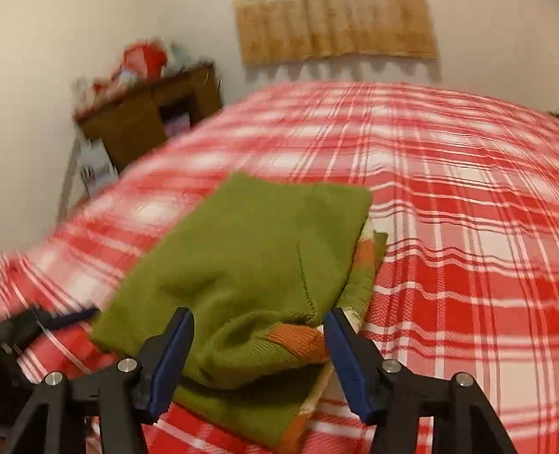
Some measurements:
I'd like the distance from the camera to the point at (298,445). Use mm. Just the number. 126
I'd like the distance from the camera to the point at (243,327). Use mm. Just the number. 143
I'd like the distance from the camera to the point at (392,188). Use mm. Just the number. 326
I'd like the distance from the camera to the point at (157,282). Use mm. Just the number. 197
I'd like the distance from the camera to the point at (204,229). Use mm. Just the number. 258
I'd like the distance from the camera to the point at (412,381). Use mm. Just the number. 66
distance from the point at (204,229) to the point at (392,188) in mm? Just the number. 239
